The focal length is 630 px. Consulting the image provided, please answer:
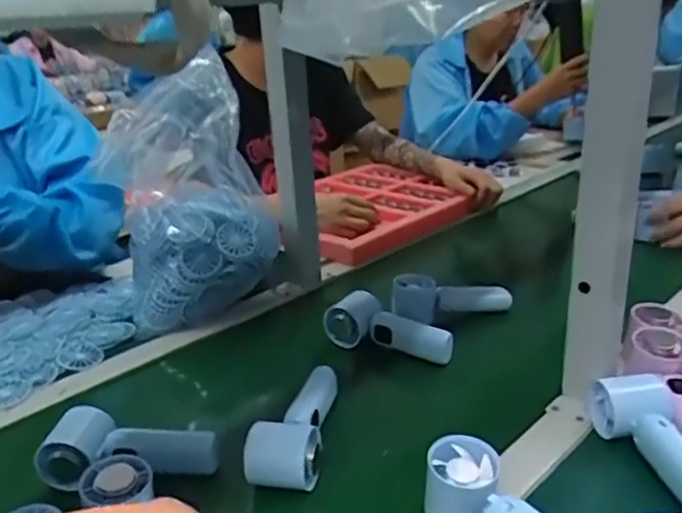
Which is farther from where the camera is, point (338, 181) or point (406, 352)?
point (338, 181)

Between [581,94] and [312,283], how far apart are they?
1.05 m

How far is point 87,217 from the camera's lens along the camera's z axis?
93.3 centimetres

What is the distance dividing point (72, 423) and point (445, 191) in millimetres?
883

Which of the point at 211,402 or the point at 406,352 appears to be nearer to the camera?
the point at 406,352

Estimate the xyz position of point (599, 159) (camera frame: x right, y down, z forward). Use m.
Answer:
(0.347, -0.130, 0.852)

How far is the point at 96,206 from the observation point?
0.96 meters

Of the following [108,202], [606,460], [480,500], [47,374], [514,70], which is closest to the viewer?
[480,500]

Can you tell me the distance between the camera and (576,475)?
1.861 ft

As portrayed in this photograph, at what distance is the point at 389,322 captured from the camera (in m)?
0.75

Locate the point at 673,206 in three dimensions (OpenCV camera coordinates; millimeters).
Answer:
(524, -78, 999)

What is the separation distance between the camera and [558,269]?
1336 millimetres

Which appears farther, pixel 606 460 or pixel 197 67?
pixel 197 67

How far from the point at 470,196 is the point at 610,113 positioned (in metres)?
0.41

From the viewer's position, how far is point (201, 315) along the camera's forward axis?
85.0cm

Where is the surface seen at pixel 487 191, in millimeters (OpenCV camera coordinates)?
(276, -122, 1193)

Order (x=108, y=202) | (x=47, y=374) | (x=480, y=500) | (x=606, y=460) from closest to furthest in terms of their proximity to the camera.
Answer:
(x=480, y=500) → (x=606, y=460) → (x=47, y=374) → (x=108, y=202)

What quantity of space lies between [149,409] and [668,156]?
1.37 m

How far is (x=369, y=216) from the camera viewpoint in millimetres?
1060

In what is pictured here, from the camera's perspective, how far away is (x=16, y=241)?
86.0 centimetres

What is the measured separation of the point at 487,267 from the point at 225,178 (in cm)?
76.4

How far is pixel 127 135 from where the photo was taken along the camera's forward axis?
0.79 metres

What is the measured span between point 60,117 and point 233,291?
39.1cm
